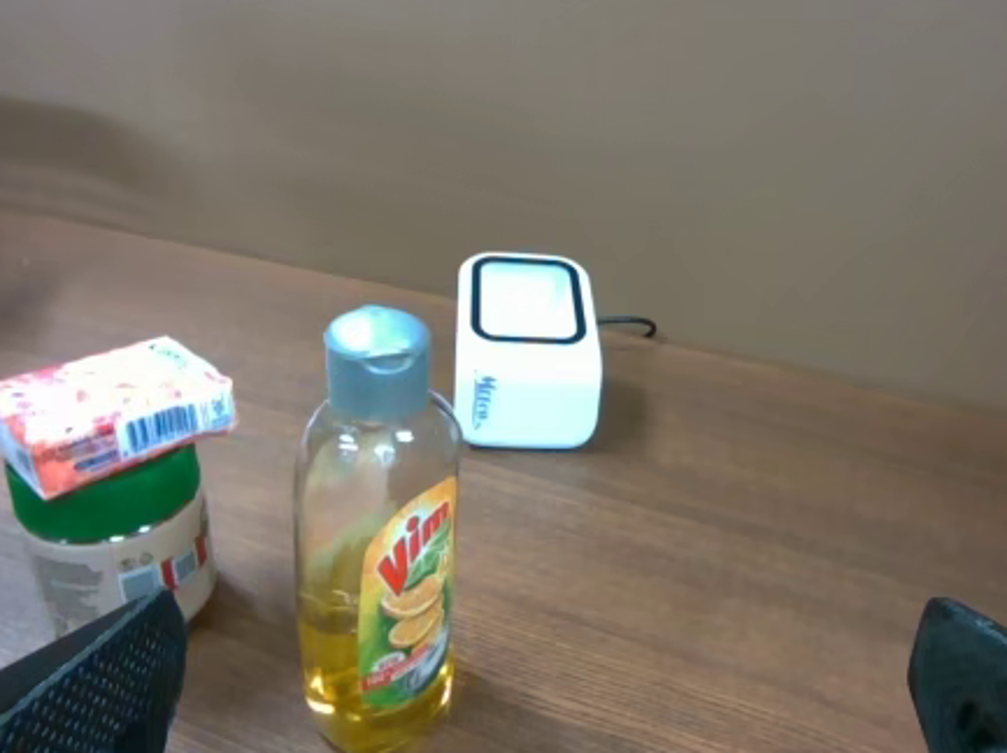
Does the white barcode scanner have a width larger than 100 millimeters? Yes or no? No
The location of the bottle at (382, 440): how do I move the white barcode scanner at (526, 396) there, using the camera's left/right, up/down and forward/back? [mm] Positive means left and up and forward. [+37, -2, -227]
